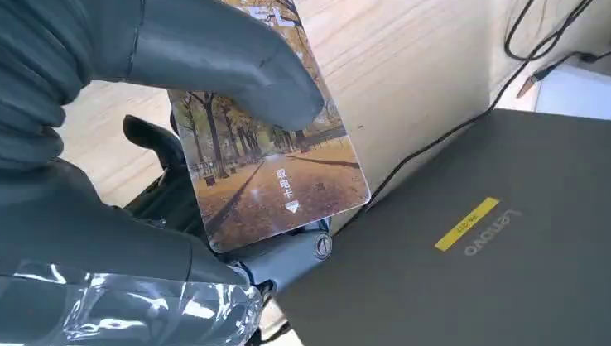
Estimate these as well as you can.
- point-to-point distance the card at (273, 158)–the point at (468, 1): 31.8 cm.
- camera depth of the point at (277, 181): 12.1 cm.
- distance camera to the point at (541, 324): 22.9 cm.
